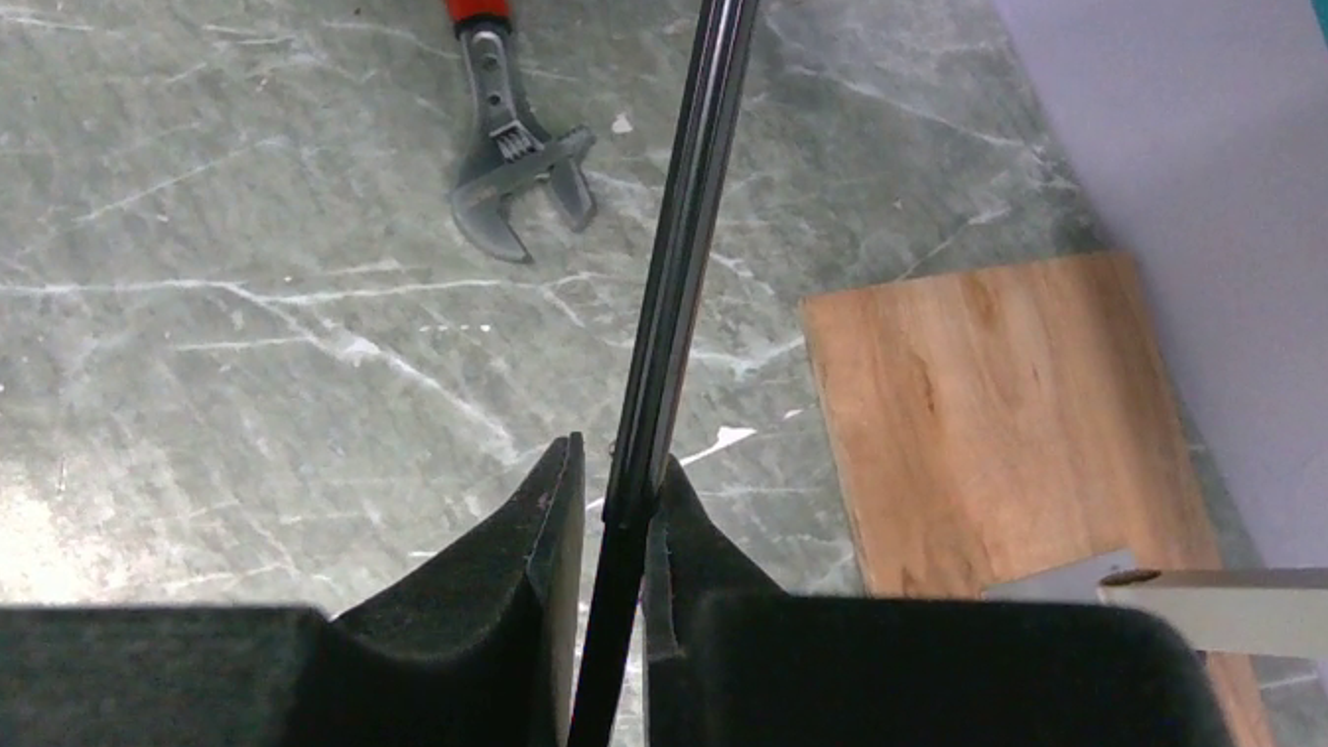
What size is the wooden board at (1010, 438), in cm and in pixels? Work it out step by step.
Actual size ≈ 17.0 cm
Edge pixels: (981, 271), (1034, 572)
Size in the image = √((1034 − 981)² + (572 − 271)²) = 306 px
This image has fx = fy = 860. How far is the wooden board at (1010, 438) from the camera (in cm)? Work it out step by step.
Distance from the camera = focal length × actual size ÷ size in the image = 860 × 17.0 ÷ 306 = 47.8 cm
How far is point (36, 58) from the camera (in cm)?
39.6
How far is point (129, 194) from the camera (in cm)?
39.5
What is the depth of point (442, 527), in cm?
40.2
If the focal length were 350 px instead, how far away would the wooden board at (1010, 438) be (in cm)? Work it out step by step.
Distance from the camera = focal length × actual size ÷ size in the image = 350 × 17.0 ÷ 306 = 19.4 cm
